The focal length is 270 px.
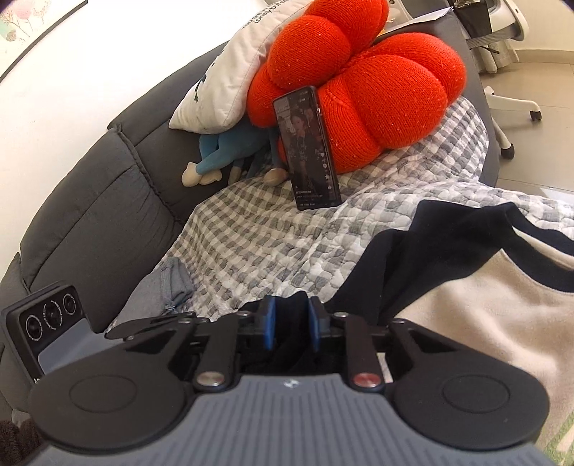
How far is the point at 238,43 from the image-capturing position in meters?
0.387

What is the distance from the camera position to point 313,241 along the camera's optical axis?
314 mm

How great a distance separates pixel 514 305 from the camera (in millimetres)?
120

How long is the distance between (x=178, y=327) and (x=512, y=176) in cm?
93.8

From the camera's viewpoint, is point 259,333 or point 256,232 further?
point 256,232

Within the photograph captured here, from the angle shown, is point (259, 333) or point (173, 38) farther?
point (173, 38)

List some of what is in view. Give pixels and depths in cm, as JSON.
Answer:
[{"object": "grey sofa", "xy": [90, 222], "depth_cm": 57.9}, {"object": "white pillow", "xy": [230, 82], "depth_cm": 39.1}, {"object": "orange knitted cushion", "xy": [377, 108], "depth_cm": 28.1}, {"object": "checked quilt", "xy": [258, 251], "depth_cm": 38.4}]

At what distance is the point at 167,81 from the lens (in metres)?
0.702

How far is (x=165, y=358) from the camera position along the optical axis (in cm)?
6.2

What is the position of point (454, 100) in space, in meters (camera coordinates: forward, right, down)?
(0.295, 0.240, -0.200)

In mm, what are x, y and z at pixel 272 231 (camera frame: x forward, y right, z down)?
(396, -25, -9)

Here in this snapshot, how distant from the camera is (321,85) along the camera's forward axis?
0.355 m

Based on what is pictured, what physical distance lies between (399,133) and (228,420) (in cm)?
32.5

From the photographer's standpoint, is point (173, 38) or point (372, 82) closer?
point (372, 82)

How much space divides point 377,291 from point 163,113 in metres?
0.792

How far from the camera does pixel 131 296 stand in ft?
1.515

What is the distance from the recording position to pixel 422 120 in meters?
0.272

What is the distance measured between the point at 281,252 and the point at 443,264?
213 millimetres
